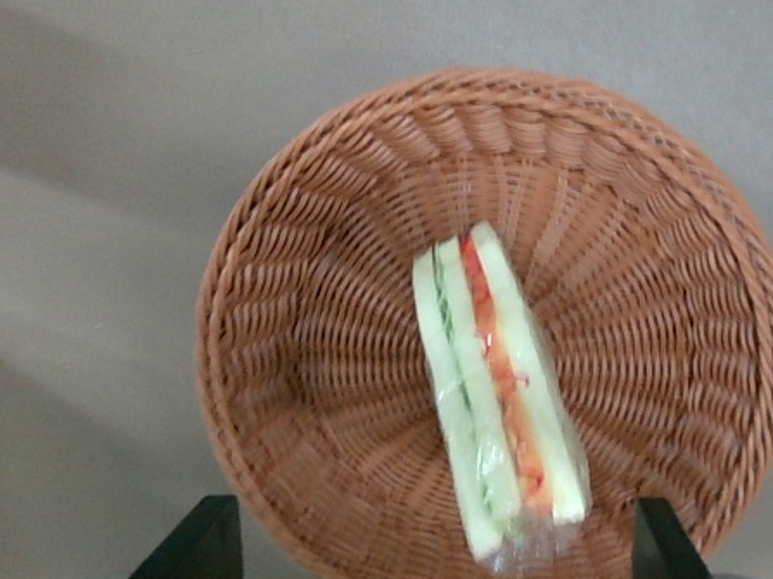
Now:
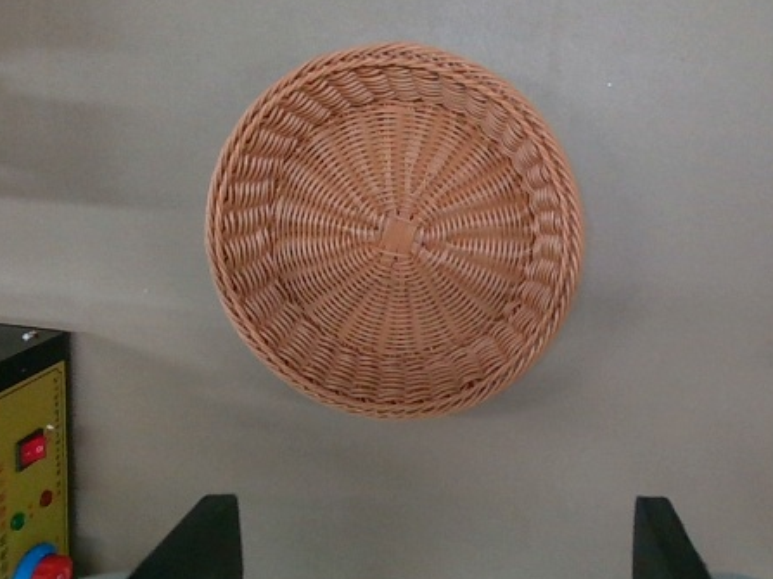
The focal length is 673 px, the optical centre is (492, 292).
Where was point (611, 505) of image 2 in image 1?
out of view
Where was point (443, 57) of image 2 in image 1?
[651, 128]
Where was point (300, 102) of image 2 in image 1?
[401, 131]
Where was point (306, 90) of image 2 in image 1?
[418, 117]
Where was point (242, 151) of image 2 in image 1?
[292, 182]
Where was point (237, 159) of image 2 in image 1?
[281, 193]
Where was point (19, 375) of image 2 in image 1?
out of view
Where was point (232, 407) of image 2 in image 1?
[181, 514]
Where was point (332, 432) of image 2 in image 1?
out of view
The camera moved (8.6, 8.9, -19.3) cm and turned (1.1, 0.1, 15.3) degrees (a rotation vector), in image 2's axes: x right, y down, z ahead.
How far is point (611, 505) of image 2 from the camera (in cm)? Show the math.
Match in image 1: out of view, so can't triangulate
Estimated depth: about 62.7 cm
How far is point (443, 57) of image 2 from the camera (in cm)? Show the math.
Match in image 1: (651, 128)
Lens distortion: small
Corrected for the turn = (651, 128) rotated by (-1.1, -0.1, -15.3) degrees = (602, 106)
Shift in x = 602 - 443 = 159 px
Pixels from centre = 602 - 492 = 110 px
Depth = (focal length * move right - pixels from centre * move ahead) / shift = (673 * 8.6 - 110 * (-19.3)) / 159 = (5787.8 - (-2123)) / 159 = 7910.8 / 159 = 49.8 cm
